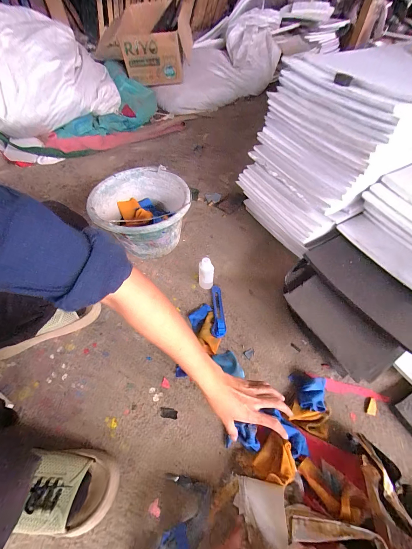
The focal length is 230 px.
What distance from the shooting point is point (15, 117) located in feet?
2.859

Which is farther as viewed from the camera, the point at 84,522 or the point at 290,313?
the point at 290,313

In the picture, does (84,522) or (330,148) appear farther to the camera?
(330,148)

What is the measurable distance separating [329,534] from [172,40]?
1.610m

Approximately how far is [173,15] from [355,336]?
176.2 centimetres

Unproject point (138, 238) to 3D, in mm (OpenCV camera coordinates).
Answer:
(-162, -87, 563)

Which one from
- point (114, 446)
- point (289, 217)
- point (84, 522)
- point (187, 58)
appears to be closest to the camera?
point (84, 522)

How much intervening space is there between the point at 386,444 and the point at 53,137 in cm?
134.7

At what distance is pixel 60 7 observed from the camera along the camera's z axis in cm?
163.9

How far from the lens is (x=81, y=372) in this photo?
0.505m

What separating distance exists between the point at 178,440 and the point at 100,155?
3.272ft

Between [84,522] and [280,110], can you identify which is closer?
[84,522]

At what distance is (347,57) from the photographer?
645 millimetres

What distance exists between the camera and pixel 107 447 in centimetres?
43.0

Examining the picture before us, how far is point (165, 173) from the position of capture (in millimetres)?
632

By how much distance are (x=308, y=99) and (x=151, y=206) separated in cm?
45.4

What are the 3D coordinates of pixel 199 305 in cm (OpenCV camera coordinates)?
(-1.7, 7.7, 58.0)

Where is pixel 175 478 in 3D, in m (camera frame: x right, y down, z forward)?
(-0.053, 0.352, 0.405)

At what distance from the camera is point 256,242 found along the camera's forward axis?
0.685 metres

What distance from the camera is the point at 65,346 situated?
1.765 feet

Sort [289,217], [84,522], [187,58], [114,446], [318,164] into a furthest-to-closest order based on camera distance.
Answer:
[187,58], [289,217], [318,164], [114,446], [84,522]

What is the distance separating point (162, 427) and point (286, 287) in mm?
372

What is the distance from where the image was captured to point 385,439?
0.427 metres
